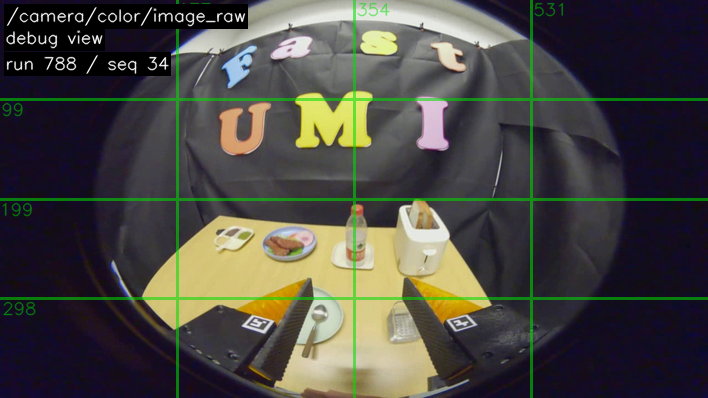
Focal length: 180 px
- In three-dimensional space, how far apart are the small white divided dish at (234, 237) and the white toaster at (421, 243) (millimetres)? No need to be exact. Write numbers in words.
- Six hundred eighty millimetres.
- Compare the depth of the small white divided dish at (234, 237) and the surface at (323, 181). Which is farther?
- The surface at (323, 181).
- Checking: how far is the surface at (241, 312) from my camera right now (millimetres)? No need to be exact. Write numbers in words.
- Sixty-six millimetres.
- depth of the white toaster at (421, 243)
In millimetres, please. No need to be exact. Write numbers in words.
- Four hundred twenty-three millimetres.
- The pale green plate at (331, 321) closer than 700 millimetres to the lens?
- Yes.
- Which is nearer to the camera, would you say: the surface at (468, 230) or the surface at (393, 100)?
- The surface at (393, 100).
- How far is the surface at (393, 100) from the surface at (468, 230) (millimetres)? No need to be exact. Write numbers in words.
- Eight hundred sixty-four millimetres.
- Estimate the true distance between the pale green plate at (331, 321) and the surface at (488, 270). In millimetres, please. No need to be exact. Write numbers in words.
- Eight hundred eighty-two millimetres.
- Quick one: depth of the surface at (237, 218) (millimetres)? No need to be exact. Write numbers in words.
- Seven hundred sixty-six millimetres.
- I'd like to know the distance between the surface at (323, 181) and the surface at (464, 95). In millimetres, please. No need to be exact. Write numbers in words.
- Eight hundred eighty-one millimetres.
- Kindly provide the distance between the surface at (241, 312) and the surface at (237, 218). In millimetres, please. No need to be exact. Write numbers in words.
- Eight hundred ninety-eight millimetres.
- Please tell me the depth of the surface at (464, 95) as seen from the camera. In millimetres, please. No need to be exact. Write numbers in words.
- Six hundred six millimetres.
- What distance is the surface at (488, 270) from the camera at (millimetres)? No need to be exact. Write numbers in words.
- Seven hundred nineteen millimetres.
